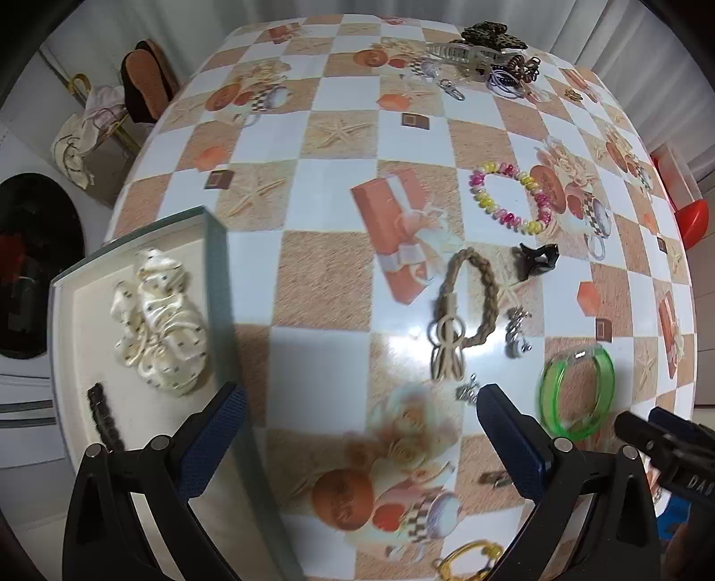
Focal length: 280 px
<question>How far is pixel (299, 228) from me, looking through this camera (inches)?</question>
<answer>Looks like 7.2 inches.</answer>
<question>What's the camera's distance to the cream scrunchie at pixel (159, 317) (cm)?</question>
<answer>It's roughly 13.8 centimeters from the lens.</answer>
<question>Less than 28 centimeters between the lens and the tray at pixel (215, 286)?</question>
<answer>yep</answer>
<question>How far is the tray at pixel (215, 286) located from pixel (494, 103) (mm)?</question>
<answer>321 millimeters or so.</answer>
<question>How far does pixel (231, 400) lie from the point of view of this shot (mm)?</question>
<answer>89 millimeters or so.</answer>
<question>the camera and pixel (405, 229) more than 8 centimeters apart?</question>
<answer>yep</answer>
